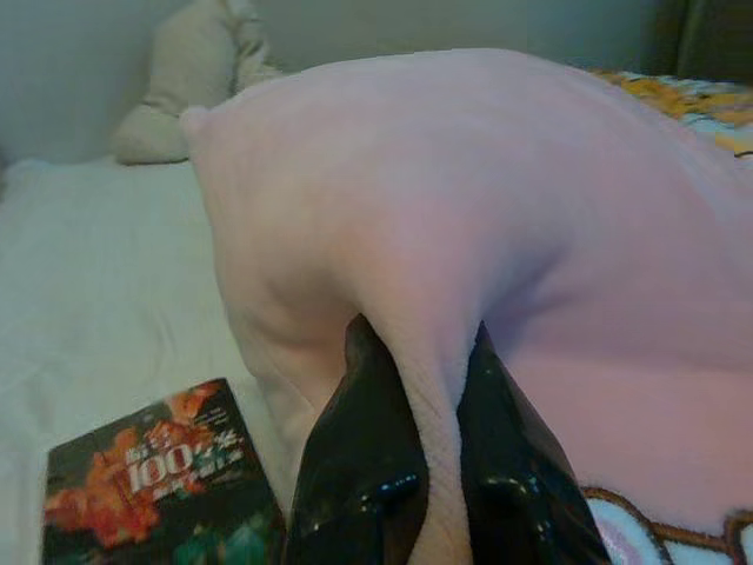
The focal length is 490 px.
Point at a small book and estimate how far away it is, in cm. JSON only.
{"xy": [148, 490], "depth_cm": 34.6}
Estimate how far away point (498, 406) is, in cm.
6.3
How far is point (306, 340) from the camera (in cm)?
11.5
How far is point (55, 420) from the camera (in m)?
0.426
